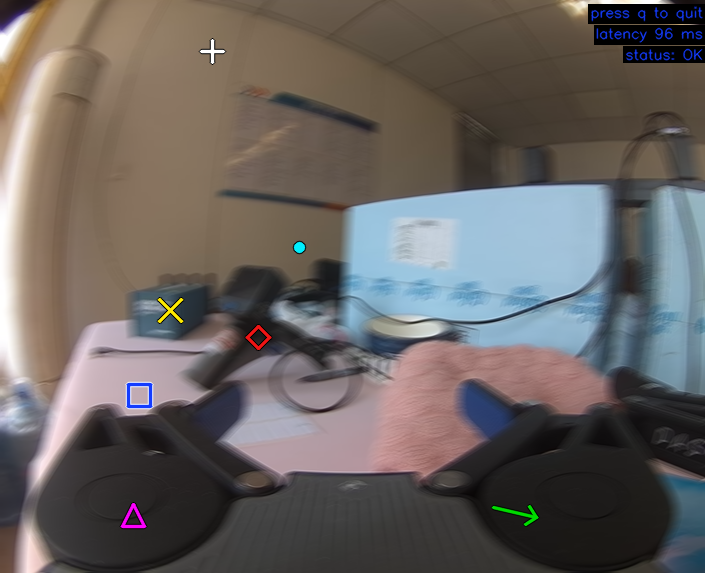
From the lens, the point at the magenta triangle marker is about 4.0 centimeters away.
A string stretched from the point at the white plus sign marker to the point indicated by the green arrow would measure 238.1 centimeters.
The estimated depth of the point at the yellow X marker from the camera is 57.7 centimeters.
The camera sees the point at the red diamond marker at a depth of 44.3 centimeters.
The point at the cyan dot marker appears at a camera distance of 213.8 centimeters.
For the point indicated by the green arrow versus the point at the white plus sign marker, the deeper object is the point at the white plus sign marker.
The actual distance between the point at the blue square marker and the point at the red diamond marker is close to 18.4 centimeters.
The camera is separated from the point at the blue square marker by 33.3 centimeters.
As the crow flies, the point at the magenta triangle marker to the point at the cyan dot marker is 216.1 centimeters.
